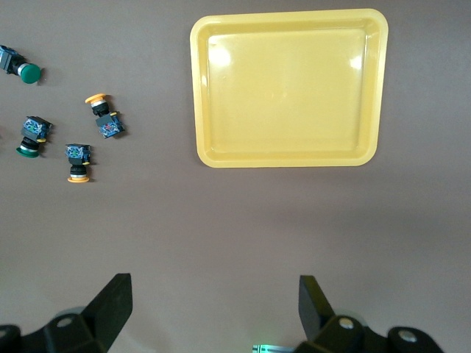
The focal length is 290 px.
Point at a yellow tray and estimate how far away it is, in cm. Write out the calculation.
Position in the image: (199, 87)
Endpoints: (194, 93), (383, 86)
Apparent span = √((383 − 194)² + (93 − 86)²) = 189 px
Actual span ≈ 33.5 cm
Depth = focal length × actual span ÷ apparent span = 290 × 33.5 ÷ 189 = 51.4 cm
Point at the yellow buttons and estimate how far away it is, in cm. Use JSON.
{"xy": [76, 164], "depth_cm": 56.5}
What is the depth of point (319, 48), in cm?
50.6
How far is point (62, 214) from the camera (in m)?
0.626
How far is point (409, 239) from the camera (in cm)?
59.1
